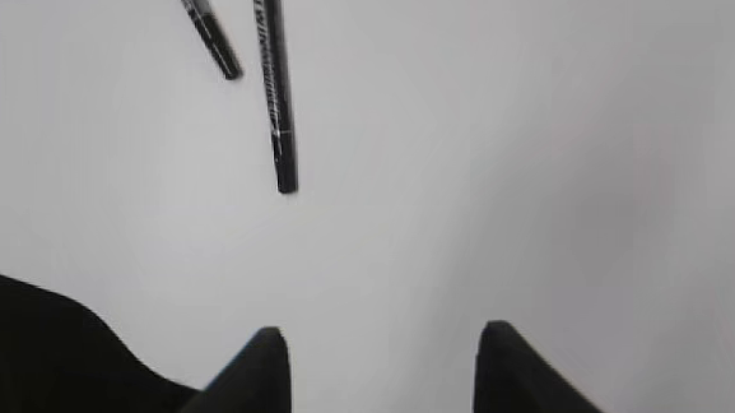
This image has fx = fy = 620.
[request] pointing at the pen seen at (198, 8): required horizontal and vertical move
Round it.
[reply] 8 centimeters to the left, then 5 centimeters up
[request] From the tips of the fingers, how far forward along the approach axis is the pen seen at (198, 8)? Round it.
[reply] 19 centimeters
